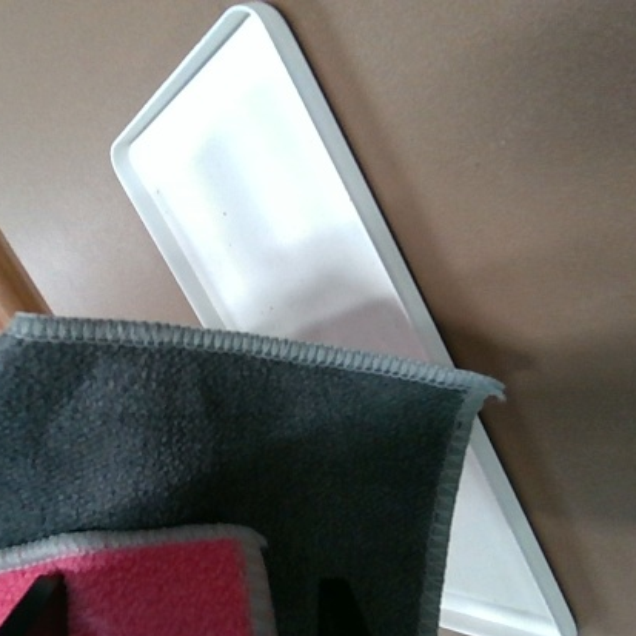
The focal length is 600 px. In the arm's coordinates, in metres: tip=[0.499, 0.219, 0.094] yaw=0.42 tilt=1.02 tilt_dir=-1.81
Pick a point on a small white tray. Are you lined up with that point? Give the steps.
Small white tray: at (288, 261)
Going straight down, the gripper lands at: (192, 601)
Error right in the image ≈ -0.049 m, after correcting for the viewing angle (in raw pixels, the point is right of the landing spot)
Error up in the image ≈ 0.039 m
Image right, in the arm's axes = (cos(yaw), sin(yaw)) = (cos(0.42), sin(0.42)) = (0.913, 0.408)
Image up, in the arm's axes = (-sin(yaw), cos(yaw)) = (-0.408, 0.913)
Move = error right × image right + error up × image up = -0.049 × (0.913, 0.408) + 0.039 × (-0.408, 0.913) = (-0.061, 0.016) m
Goal = tip + move = (0.499, 0.219) + (-0.061, 0.016) = (0.438, 0.235) m
Distance to move = √((-0.061)² + 0.016²) = 0.063 m
Lined up (within 0.02 m)? 0.063 ≥ 0.02, so no
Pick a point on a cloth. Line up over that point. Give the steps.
Cloth: at (196, 448)
Going straight down, the gripper lands at: (192, 601)
Error right in the image ≈ -0.008 m
Error up in the image ≈ 0.050 m
Image right, in the arm's axes = (cos(yaw), sin(yaw)) = (cos(0.42), sin(0.42)) = (0.913, 0.408)
Image up, in the arm's axes = (-sin(yaw), cos(yaw)) = (-0.408, 0.913)
Move = error right × image right + error up × image up = -0.008 × (0.913, 0.408) + 0.050 × (-0.408, 0.913) = (-0.028, 0.042) m
Goal = tip + move = (0.499, 0.219) + (-0.028, 0.042) = (0.471, 0.261) m
Distance to move = √((-0.028)² + 0.042²) = 0.050 m
Lined up before moving (within 0.02 m)? 0.050 ≥ 0.02, so no
